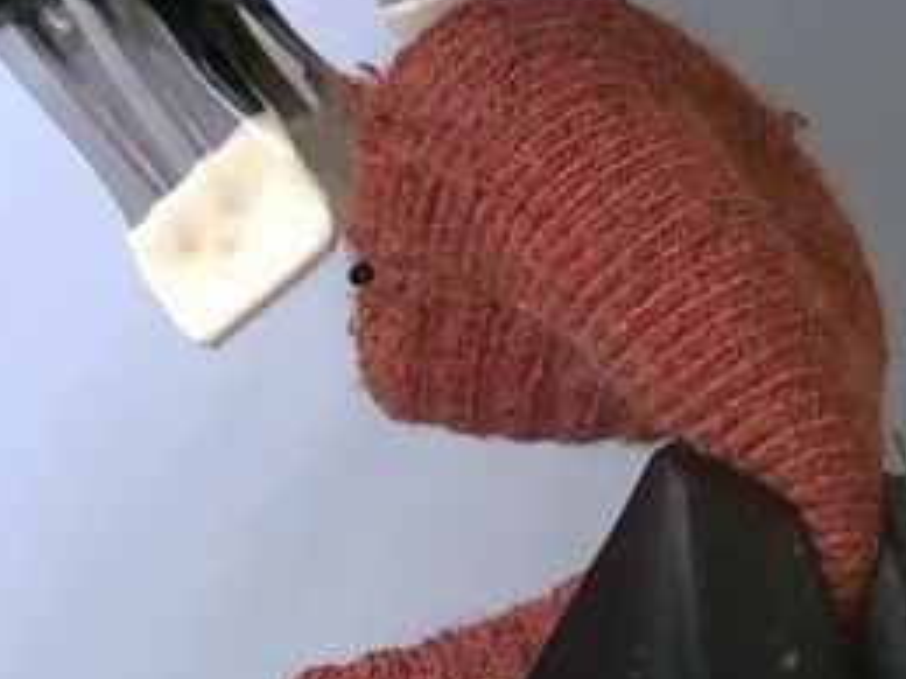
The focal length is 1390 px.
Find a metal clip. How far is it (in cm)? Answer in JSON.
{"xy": [169, 68], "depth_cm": 13.2}
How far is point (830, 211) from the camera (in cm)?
9.7
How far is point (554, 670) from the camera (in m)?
0.07
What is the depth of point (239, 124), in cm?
13.4
